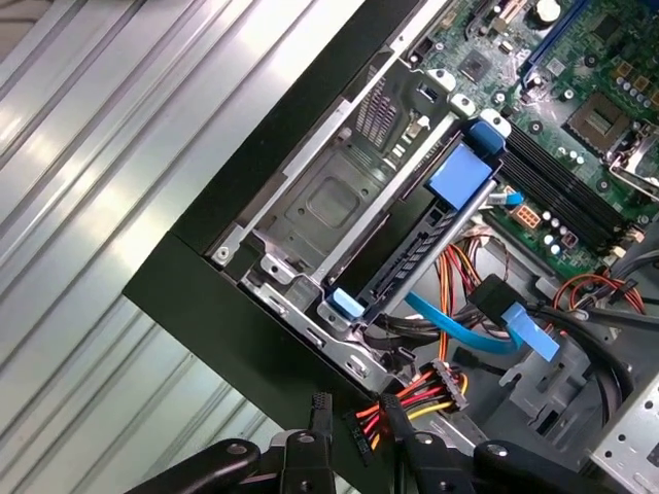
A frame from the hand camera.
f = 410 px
1. What's the length of the vector from the surface at x=406, y=473 to the surface at x=354, y=272? Answer in a sentence.
Going straight from the surface at x=406, y=473 to the surface at x=354, y=272 covers 111 millimeters.
2. If you measured from the camera, would the surface at x=406, y=473 or the surface at x=354, y=272 be closer? Answer in a sentence.
From the camera's viewpoint, the closer of the surface at x=406, y=473 and the surface at x=354, y=272 is the surface at x=406, y=473.
3. Length of the straight line joining the surface at x=348, y=213 and the surface at x=157, y=442? Answer in a sentence.
Measured point to point, the surface at x=348, y=213 and the surface at x=157, y=442 are 264 millimeters apart.
4. How far from the camera would you say the surface at x=55, y=192 is? Answer in a sentence.
From the viewpoint of this photo, the surface at x=55, y=192 is 358 millimeters away.
5. The surface at x=348, y=213 — depth? Answer in a sentence.
The estimated depth of the surface at x=348, y=213 from the camera is 357 millimeters.
6. Roughly how far is the surface at x=356, y=320 from the surface at x=55, y=192 in the actual scene? Answer in a sentence.
The direct distance between the surface at x=356, y=320 and the surface at x=55, y=192 works out to 313 millimeters.
7. what depth is the surface at x=157, y=442 at
Answer in a sentence.
The z-distance from the camera to the surface at x=157, y=442 is 358 millimeters.
8. How much farther into the scene does the surface at x=30, y=130 lie than the surface at x=356, y=320? Answer in a sentence.
The depth offset of the surface at x=30, y=130 relative to the surface at x=356, y=320 is 154 millimeters.
